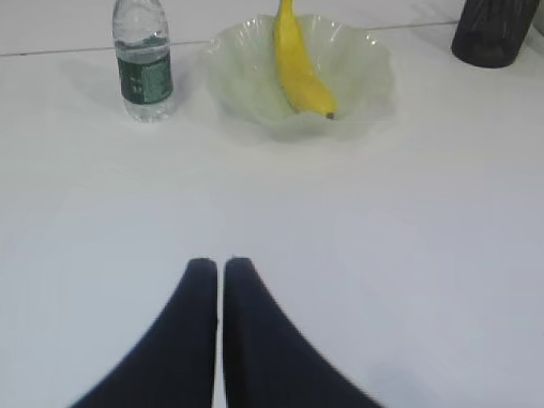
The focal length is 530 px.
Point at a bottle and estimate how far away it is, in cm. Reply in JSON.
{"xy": [142, 45], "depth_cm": 52.8}
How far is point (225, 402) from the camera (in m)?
0.368
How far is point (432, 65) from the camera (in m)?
0.665
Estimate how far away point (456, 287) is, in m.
0.429
